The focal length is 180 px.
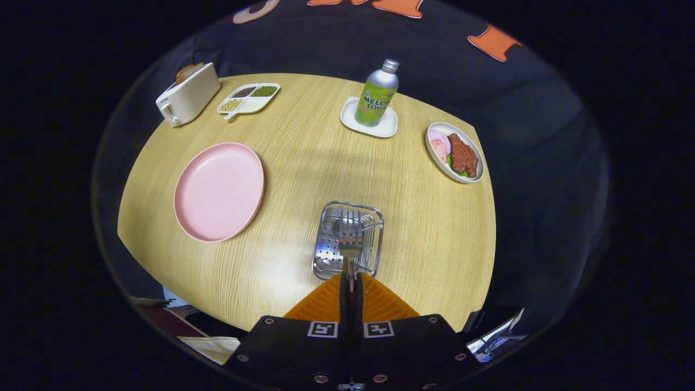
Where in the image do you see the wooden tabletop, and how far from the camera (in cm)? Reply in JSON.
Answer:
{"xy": [304, 163], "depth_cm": 31.9}

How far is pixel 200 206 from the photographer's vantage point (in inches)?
9.58

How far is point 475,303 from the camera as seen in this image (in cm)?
28.7

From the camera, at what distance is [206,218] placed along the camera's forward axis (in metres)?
0.242

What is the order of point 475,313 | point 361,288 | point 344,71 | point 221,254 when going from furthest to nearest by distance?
point 344,71, point 475,313, point 221,254, point 361,288

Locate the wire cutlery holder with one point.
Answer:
[326,254]

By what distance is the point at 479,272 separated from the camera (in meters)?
0.315

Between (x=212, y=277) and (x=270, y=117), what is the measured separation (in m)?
0.401

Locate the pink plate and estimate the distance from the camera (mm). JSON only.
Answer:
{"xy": [219, 191], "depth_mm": 262}

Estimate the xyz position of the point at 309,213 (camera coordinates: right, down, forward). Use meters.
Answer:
(-0.068, 0.019, 0.291)

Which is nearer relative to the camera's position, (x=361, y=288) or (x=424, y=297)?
(x=361, y=288)

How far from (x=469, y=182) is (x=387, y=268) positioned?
11.44 inches

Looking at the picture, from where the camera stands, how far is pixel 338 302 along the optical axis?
95mm

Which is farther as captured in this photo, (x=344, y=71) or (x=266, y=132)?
(x=344, y=71)

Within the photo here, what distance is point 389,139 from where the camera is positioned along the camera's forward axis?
0.377m

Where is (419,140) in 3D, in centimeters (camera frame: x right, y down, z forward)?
(17.1, -17.6, 39.2)

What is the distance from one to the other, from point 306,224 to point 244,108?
36.0 cm

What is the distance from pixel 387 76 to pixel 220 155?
1.162 feet

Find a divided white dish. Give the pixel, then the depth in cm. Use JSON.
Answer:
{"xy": [250, 97], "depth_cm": 32.6}

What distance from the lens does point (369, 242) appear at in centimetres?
29.4

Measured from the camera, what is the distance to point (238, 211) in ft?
0.852

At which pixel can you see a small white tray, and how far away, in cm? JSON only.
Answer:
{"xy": [386, 128], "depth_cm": 37.8}

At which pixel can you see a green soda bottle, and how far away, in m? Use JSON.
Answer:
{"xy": [376, 93], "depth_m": 0.258}
